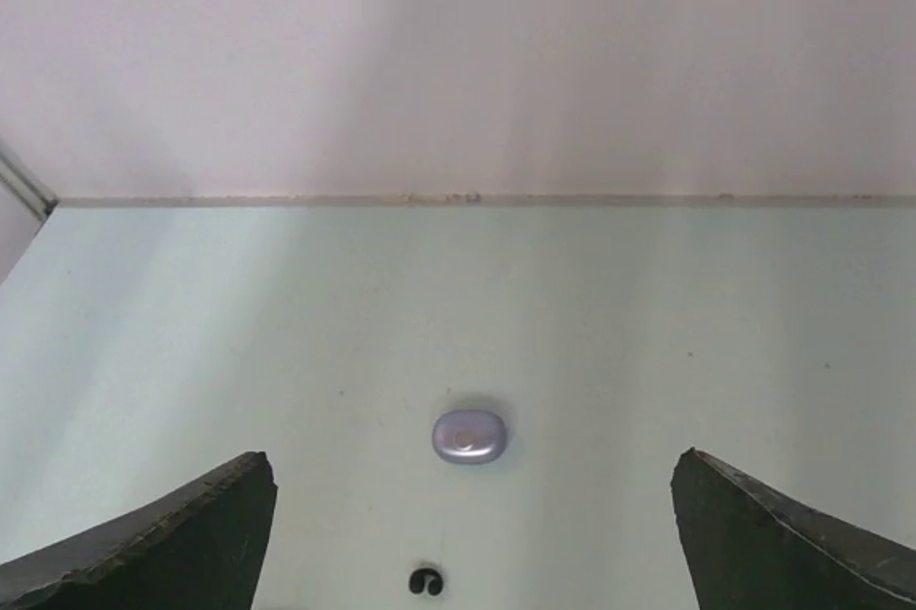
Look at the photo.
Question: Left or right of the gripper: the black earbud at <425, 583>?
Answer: left

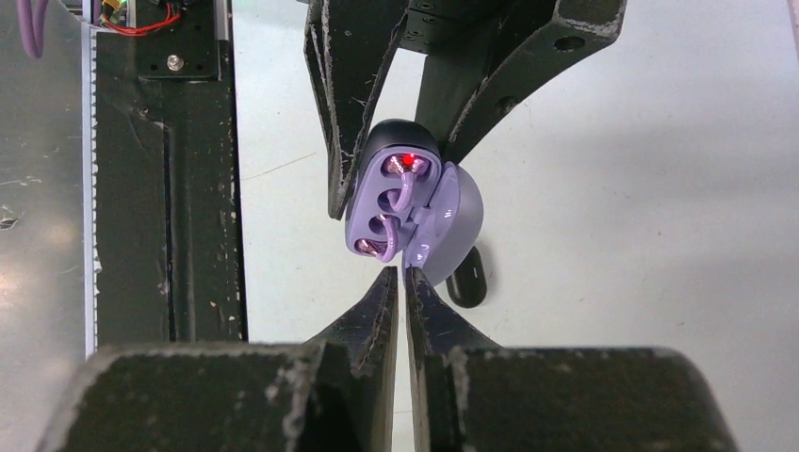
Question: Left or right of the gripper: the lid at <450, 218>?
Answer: right

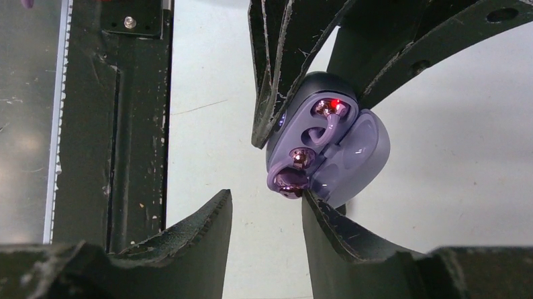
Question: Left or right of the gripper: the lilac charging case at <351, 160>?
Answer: right

